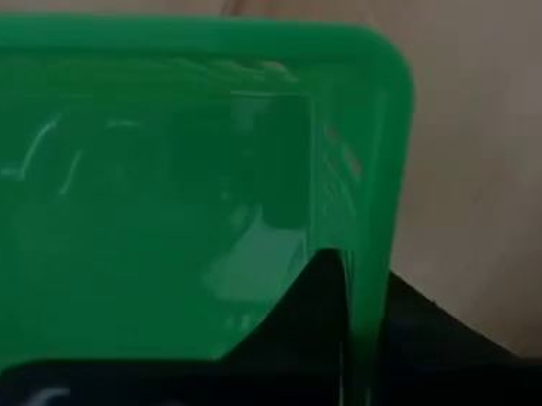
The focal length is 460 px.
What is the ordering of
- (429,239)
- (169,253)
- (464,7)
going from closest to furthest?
(464,7), (429,239), (169,253)

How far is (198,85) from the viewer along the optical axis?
0.13m

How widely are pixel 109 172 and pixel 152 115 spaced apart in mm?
23

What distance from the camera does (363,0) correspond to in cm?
10.9

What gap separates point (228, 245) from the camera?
148mm

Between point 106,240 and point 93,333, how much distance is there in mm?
37

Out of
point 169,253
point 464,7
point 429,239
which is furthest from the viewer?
point 169,253

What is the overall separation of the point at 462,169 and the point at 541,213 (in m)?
0.03

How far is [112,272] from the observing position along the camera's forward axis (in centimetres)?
15.7

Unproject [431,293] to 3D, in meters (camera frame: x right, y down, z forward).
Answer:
(0.047, 0.027, 0.134)

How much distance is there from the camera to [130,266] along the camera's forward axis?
0.15m

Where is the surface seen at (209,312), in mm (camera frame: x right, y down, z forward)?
(-20, 36, 157)

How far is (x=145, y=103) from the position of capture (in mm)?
136

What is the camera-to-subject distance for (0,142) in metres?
0.15

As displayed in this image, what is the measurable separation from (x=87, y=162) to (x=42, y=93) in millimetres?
23

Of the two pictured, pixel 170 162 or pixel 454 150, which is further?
pixel 170 162

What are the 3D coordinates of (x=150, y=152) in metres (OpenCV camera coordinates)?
(-0.036, -0.015, 0.141)

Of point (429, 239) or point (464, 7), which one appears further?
point (429, 239)

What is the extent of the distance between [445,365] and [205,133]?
0.326 ft

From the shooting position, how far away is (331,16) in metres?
0.11

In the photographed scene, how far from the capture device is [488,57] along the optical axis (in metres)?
0.11

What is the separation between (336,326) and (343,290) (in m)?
0.01

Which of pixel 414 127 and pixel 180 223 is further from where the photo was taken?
pixel 180 223
